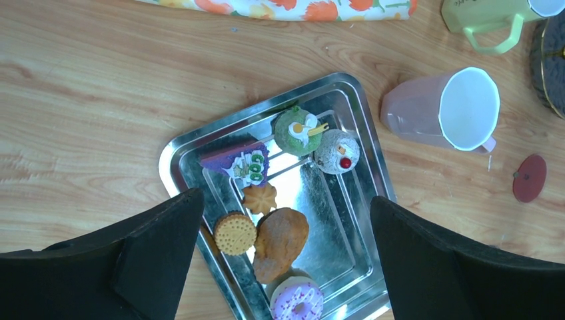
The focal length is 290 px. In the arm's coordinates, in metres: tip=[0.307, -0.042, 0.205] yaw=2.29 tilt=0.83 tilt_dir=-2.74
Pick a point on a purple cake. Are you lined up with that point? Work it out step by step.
Purple cake: at (242, 163)
Spot straight below the gripper: (239, 166)
Error right in the image ≈ 0.003 m
Error up in the image ≈ 0.004 m
Image right, in the arm's axes = (cos(yaw), sin(yaw)) = (cos(2.29), sin(2.29)) = (-0.659, 0.752)
Image up, in the arm's axes = (-sin(yaw), cos(yaw)) = (-0.752, -0.659)
Move = error right * image right + error up * image up = 0.003 * (-0.659, 0.752) + 0.004 * (-0.752, -0.659) = (-0.005, 0.000) m
Target = tip + move = (0.307, -0.042) + (-0.005, 0.000) = (0.302, -0.042) m
Length of the move = sqrt((-0.005)^2 + 0.000^2) = 0.005 m
Lined up (within 0.02 m)? 0.005 < 0.02, so yes
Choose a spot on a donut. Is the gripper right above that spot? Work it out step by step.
Donut: at (297, 298)
Spot straight below the gripper: (239, 166)
Error right in the image ≈ 0.073 m
Error up in the image ≈ -0.164 m
Image right, in the arm's axes = (cos(yaw), sin(yaw)) = (cos(2.29), sin(2.29)) = (-0.659, 0.752)
Image up, in the arm's axes = (-sin(yaw), cos(yaw)) = (-0.752, -0.659)
Move = error right * image right + error up * image up = 0.073 * (-0.659, 0.752) + (-0.164) * (-0.752, -0.659) = (0.075, 0.163) m
Target = tip + move = (0.307, -0.042) + (0.075, 0.163) = (0.382, 0.121) m
Length of the move = sqrt(0.075^2 + 0.163^2) = 0.179 m
Lined up (within 0.02 m)? 0.179 >= 0.02, so no
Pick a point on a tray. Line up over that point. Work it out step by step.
Tray: at (338, 258)
Spot straight below the gripper: (239, 166)
Error right in the image ≈ 0.143 m
Error up in the image ≈ -0.134 m
Image right, in the arm's axes = (cos(yaw), sin(yaw)) = (cos(2.29), sin(2.29)) = (-0.659, 0.752)
Image up, in the arm's axes = (-sin(yaw), cos(yaw)) = (-0.752, -0.659)
Move = error right * image right + error up * image up = 0.143 * (-0.659, 0.752) + (-0.134) * (-0.752, -0.659) = (0.007, 0.196) m
Target = tip + move = (0.307, -0.042) + (0.007, 0.196) = (0.314, 0.154) m
Length of the move = sqrt(0.007^2 + 0.196^2) = 0.196 m
Lined up before moving (within 0.02 m)? 0.196 >= 0.02, so no
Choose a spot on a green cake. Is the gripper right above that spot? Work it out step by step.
Green cake: at (299, 146)
Spot straight below the gripper: (239, 166)
Error right in the image ≈ 0.067 m
Error up in the image ≈ 0.021 m
Image right, in the arm's axes = (cos(yaw), sin(yaw)) = (cos(2.29), sin(2.29)) = (-0.659, 0.752)
Image up, in the arm's axes = (-sin(yaw), cos(yaw)) = (-0.752, -0.659)
Move = error right * image right + error up * image up = 0.067 * (-0.659, 0.752) + 0.021 * (-0.752, -0.659) = (-0.060, 0.037) m
Target = tip + move = (0.307, -0.042) + (-0.060, 0.037) = (0.247, -0.005) m
Length of the move = sqrt((-0.060)^2 + 0.037^2) = 0.070 m
Lined up (within 0.02 m)? 0.070 >= 0.02, so no
